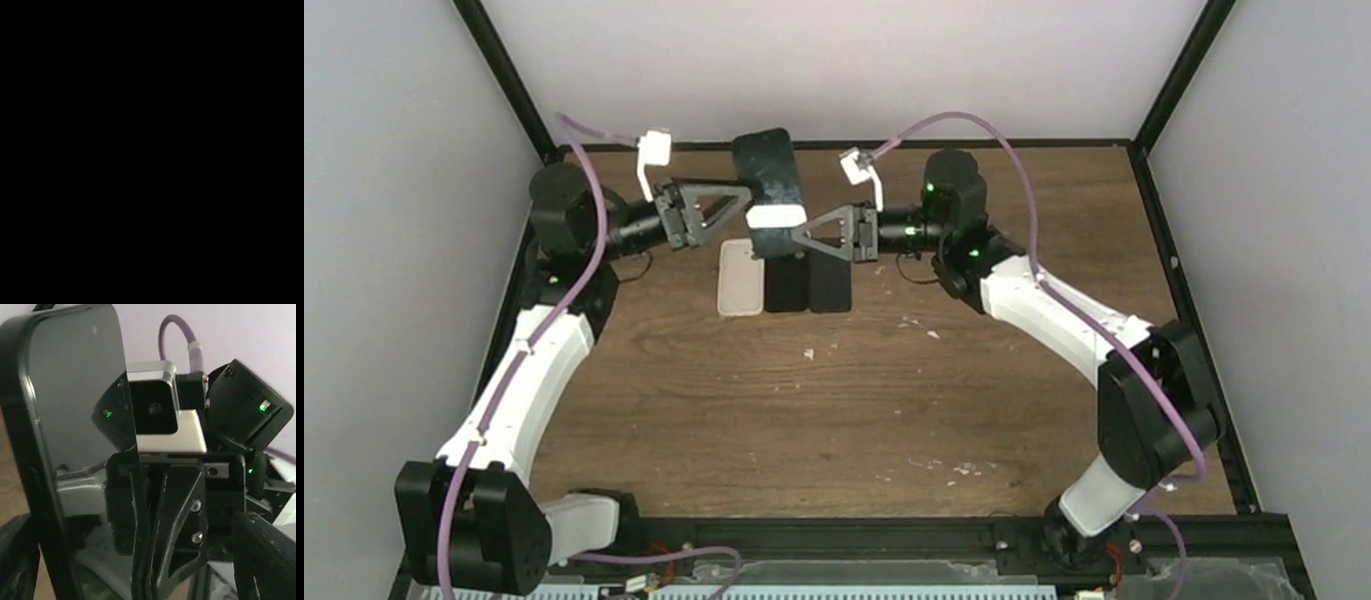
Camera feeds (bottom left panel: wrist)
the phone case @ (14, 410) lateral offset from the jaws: Left 1.0 inches
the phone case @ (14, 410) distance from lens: 2.7 inches
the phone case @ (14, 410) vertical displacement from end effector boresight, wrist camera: Up 1.7 inches
